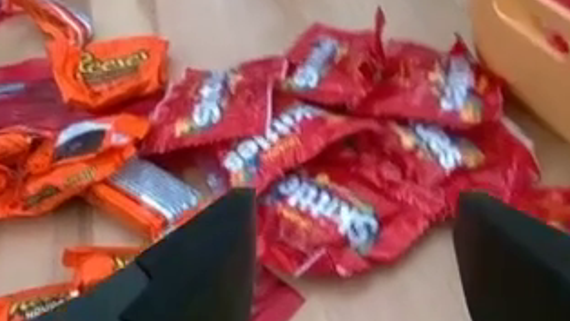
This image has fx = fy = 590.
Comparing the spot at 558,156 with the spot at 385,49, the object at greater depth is the spot at 385,49.
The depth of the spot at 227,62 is 362 millimeters.
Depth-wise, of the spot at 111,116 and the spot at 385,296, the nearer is the spot at 385,296.
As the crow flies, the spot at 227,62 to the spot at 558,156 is 195 millimeters.
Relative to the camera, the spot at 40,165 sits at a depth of 291 millimeters.
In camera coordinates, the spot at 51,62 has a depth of 335 millimeters.
